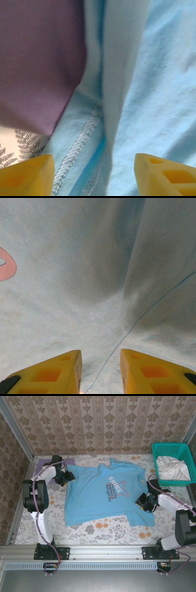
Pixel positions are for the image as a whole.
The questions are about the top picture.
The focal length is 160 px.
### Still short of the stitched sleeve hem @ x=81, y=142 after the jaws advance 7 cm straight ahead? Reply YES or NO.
NO

